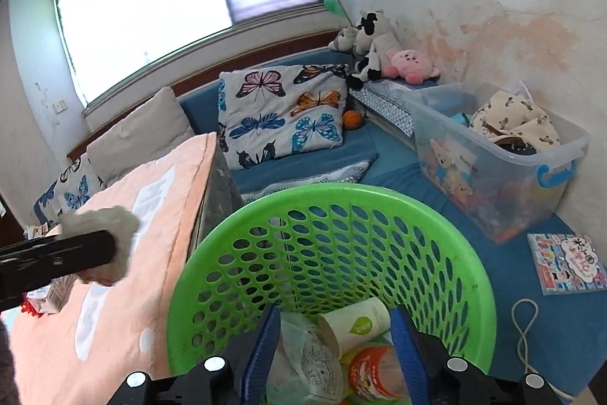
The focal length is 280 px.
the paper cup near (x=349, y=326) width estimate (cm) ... 5.1
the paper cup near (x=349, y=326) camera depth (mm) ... 331
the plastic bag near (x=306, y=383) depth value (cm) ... 27.3
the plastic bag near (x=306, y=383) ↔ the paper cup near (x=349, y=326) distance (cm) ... 9.0
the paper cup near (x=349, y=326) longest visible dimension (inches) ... 3.6
